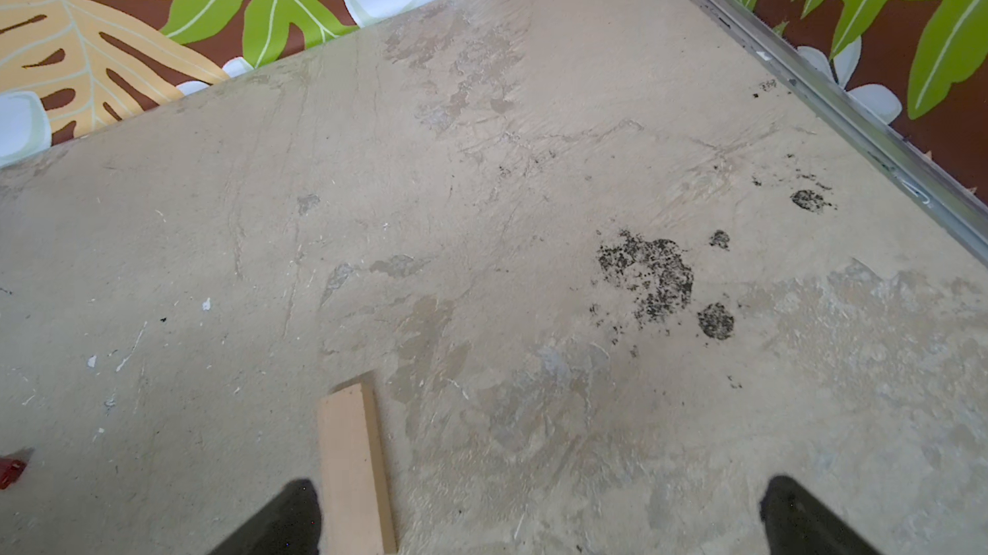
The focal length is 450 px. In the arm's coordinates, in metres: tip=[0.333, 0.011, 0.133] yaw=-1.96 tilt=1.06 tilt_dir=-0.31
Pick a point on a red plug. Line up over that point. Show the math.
Red plug: at (8, 466)
Where the gripper would land: (576, 538)
Offset right in the picture ≈ -0.301 m
Offset up in the picture ≈ 0.035 m
Picture right, in the arm's axes = (cos(yaw), sin(yaw)) = (cos(-1.96), sin(-1.96)) = (-0.379, -0.925)
Picture up, in the arm's axes = (-sin(yaw), cos(yaw)) = (0.925, -0.379)
Move = offset right × picture right + offset up × picture up = -0.301 × (-0.379, -0.925) + 0.035 × (0.925, -0.379) = (0.146, 0.265) m
New position = tip + move = (0.333, 0.011) + (0.146, 0.265) = (0.479, 0.276) m
Distance to move = √(0.146² + 0.265²) = 0.303 m
Lined up before the move (within 0.02 m)? 0.303 ≥ 0.02, so no
